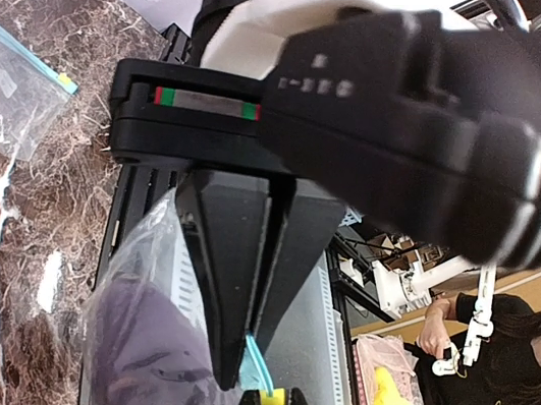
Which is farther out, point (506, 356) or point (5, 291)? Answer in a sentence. That's point (506, 356).
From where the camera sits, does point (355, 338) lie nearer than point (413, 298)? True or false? true
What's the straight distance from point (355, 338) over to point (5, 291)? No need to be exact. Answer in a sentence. The distance is about 68 centimetres.
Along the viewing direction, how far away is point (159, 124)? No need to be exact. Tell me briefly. Estimated at 9 centimetres.
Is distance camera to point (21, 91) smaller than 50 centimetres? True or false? true
